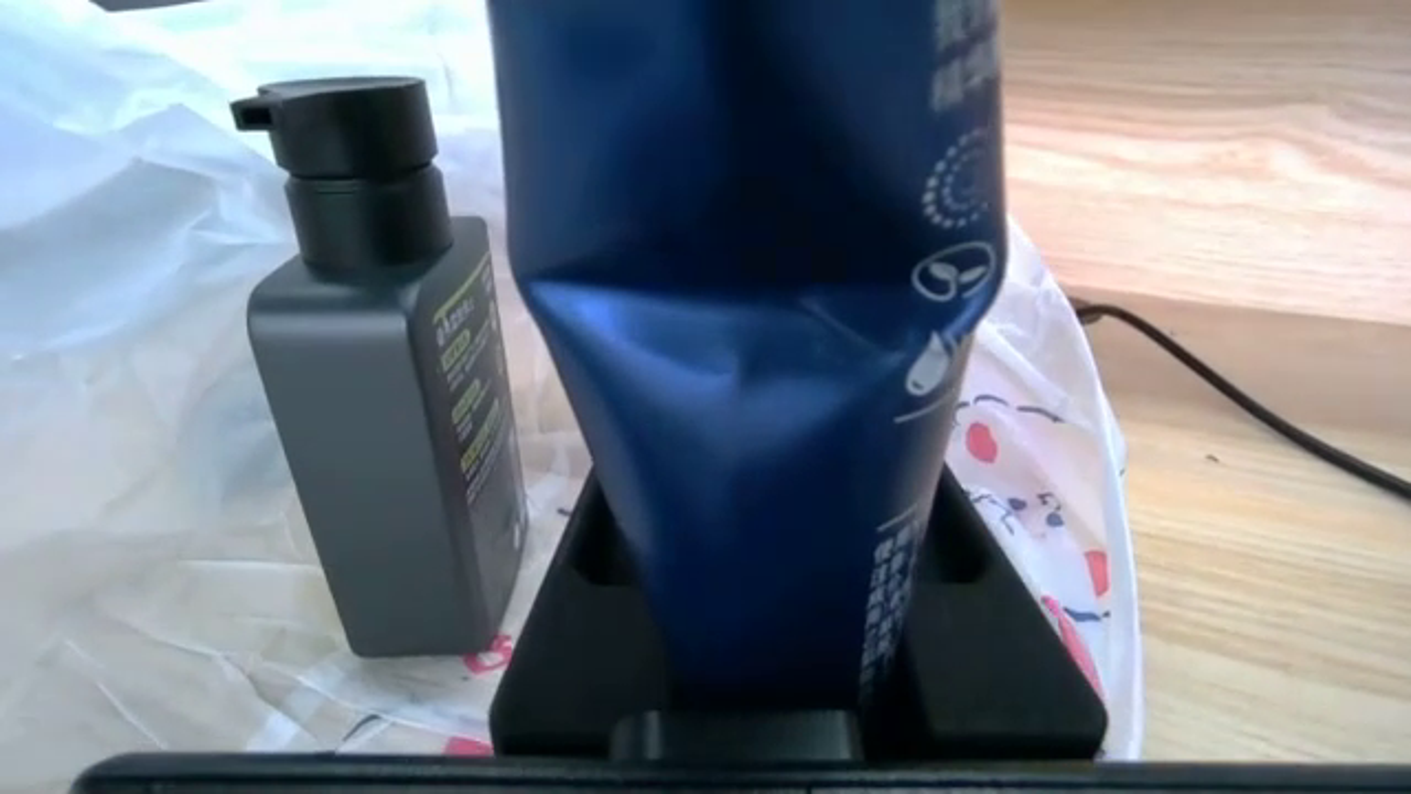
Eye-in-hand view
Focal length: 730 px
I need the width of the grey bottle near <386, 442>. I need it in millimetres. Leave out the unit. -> 52
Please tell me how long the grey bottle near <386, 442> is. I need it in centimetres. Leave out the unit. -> 13.2
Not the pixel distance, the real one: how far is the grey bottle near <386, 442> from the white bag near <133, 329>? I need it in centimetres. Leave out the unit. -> 10.6
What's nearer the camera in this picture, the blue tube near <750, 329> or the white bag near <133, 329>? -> blue tube
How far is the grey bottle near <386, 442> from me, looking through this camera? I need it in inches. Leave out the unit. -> 5.8
